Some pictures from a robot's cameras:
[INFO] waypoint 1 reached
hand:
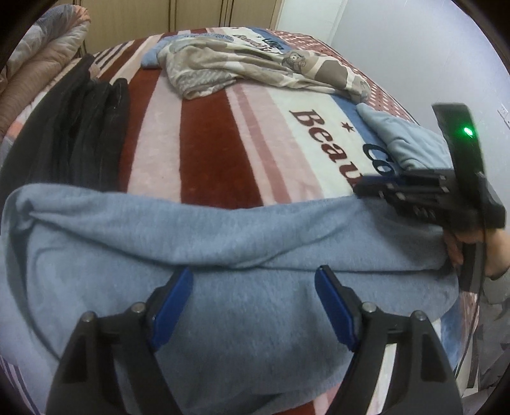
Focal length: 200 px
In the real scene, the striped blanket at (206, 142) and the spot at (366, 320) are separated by 22 centimeters, point to point.
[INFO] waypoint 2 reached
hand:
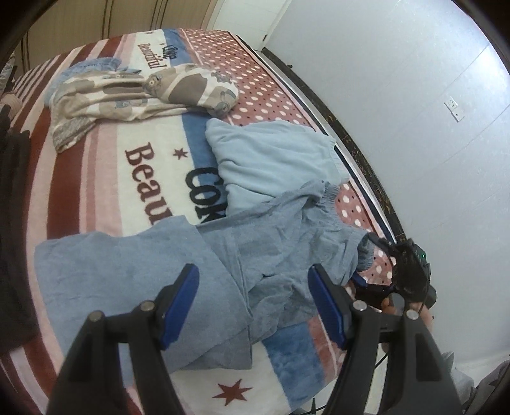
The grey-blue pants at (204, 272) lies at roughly 24 centimeters from the camera.
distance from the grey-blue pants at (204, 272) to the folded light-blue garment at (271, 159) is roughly 22 centimeters
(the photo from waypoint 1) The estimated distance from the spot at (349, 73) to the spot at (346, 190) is 32 centimeters.
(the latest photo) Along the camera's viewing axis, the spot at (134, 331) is 6 centimeters out.
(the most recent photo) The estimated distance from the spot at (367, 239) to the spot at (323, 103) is 187 centimeters.
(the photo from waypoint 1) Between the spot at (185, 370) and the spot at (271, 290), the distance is 8 centimeters.
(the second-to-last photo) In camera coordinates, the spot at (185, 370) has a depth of 9 centimeters.
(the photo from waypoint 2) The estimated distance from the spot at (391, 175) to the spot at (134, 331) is 178 centimeters.
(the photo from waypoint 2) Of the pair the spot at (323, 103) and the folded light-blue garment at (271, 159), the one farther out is the spot at (323, 103).
